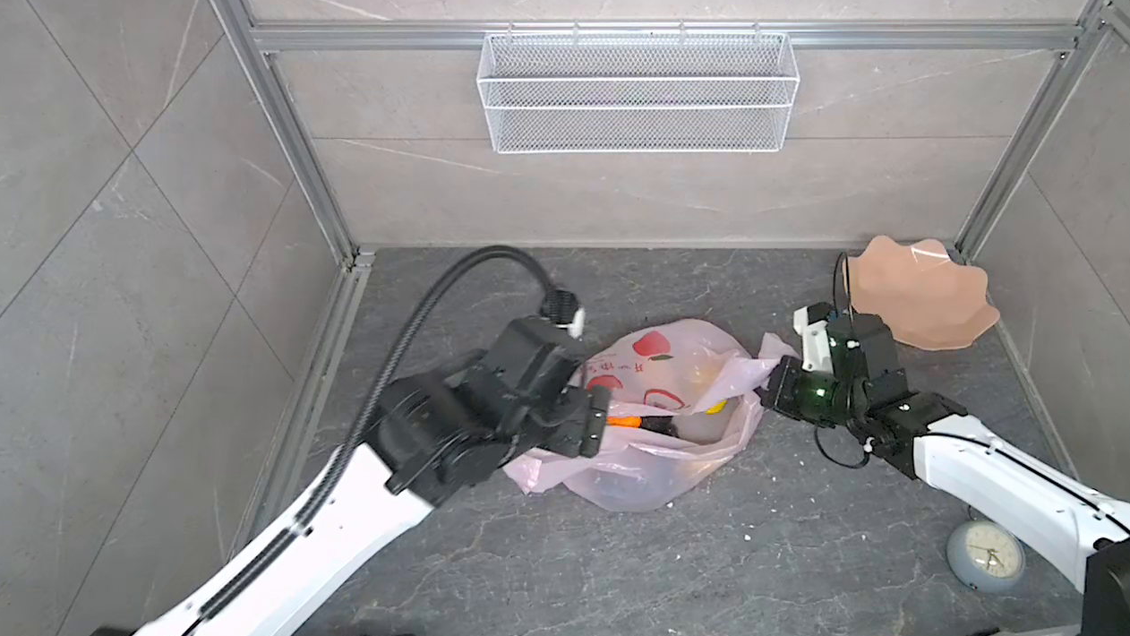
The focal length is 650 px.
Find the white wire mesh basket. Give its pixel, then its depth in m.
(723, 103), 0.951 m
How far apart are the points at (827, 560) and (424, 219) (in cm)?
88.4
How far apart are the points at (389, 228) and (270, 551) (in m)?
0.90
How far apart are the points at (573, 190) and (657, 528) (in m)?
0.60
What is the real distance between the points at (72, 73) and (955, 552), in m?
1.15
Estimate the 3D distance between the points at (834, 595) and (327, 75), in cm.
103.0
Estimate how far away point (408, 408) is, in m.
0.45
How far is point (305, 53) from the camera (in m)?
0.96
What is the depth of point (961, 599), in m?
0.83
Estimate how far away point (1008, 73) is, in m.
1.00
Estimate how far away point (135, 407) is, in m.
0.75
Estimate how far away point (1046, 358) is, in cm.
107.8
